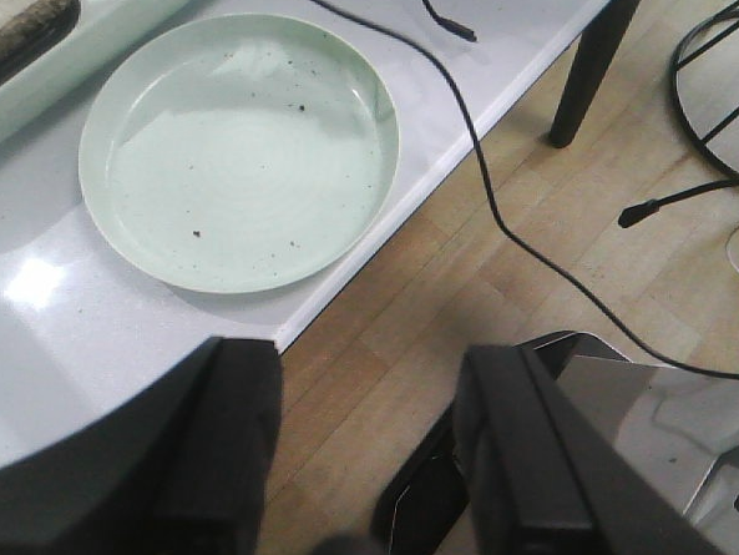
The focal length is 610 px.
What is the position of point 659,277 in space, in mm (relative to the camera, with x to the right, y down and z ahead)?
(535, -1, 1131)

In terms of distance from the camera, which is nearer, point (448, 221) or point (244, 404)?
point (244, 404)

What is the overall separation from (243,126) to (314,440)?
2.603 feet

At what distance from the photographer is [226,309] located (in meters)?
0.343

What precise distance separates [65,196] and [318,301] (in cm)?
16.4

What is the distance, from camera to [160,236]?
0.350 m

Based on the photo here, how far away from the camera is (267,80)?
383mm

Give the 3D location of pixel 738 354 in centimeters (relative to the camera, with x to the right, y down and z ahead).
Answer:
(65.4, 13.6, 109.8)

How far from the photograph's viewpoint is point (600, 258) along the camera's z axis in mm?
1144

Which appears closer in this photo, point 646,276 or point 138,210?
point 138,210

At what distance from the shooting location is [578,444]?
3.39 inches

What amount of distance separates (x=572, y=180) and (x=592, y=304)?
25.1 centimetres

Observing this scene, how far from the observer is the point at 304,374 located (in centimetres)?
110.2

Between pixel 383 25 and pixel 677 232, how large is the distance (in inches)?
37.46

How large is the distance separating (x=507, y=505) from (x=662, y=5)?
151.6 centimetres

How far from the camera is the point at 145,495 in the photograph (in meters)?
0.076

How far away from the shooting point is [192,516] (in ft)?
0.247

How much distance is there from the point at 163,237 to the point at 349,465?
0.795 meters

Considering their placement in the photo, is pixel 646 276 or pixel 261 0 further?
pixel 646 276

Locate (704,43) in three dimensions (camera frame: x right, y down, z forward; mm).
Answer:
(713, -498, 1280)

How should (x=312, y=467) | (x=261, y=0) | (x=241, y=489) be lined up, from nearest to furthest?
(x=241, y=489) < (x=261, y=0) < (x=312, y=467)

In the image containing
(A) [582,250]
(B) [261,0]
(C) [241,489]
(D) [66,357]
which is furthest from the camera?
(A) [582,250]

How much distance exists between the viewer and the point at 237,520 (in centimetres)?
7.6
